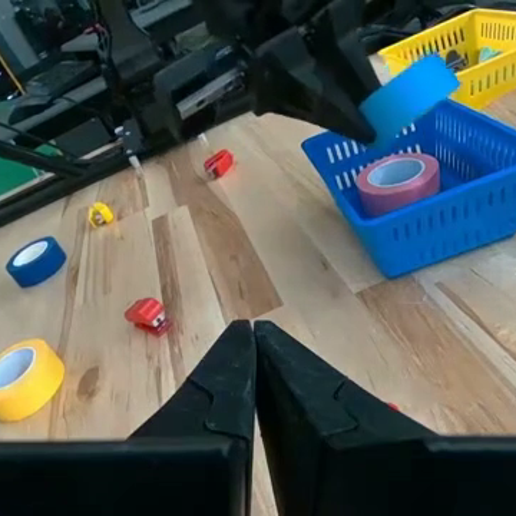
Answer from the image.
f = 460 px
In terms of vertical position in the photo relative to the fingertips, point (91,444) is further down.
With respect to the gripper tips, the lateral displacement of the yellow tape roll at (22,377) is 15 cm to the left.
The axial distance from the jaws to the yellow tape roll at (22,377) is 18 cm.
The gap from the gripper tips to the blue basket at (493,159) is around 27 cm.
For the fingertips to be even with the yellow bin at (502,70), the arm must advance 32 cm.
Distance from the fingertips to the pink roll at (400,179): 26 cm.
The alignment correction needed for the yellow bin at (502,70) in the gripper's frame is 23 cm to the right and 7 cm up.
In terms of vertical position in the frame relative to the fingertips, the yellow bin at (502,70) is further up.
